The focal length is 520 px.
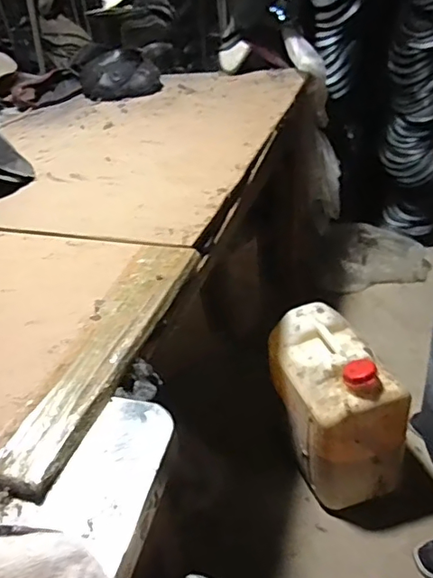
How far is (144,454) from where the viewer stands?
22.87 inches

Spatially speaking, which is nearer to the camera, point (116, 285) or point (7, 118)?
point (116, 285)

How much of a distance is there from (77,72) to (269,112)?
0.76 m

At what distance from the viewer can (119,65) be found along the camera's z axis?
5.326 ft

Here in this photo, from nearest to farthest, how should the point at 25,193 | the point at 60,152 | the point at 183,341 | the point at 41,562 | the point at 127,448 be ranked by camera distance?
the point at 41,562 → the point at 127,448 → the point at 25,193 → the point at 60,152 → the point at 183,341

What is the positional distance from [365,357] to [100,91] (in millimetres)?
1118

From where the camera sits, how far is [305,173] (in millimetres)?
1737

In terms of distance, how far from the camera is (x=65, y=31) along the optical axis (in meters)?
2.40

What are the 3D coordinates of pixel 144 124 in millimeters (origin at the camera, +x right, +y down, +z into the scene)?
(-199, -452, 1438)

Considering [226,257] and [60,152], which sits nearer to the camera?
[60,152]

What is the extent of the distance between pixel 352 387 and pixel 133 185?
631 millimetres

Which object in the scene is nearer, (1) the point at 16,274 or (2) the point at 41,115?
(1) the point at 16,274

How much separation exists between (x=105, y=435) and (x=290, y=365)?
0.69 metres

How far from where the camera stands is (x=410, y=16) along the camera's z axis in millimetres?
1699

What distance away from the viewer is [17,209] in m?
1.10

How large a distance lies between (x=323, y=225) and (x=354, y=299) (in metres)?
0.30

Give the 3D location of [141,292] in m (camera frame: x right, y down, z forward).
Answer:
(-0.118, 0.005, 0.805)

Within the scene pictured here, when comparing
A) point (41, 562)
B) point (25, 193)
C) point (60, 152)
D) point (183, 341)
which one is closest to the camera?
point (41, 562)

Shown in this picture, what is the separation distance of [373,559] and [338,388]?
41.3cm

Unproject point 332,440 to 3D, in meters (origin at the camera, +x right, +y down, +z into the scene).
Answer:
(0.243, 0.321, 1.121)

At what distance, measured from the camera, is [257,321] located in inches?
71.31

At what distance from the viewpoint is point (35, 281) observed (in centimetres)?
84.7

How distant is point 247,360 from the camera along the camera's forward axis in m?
1.79
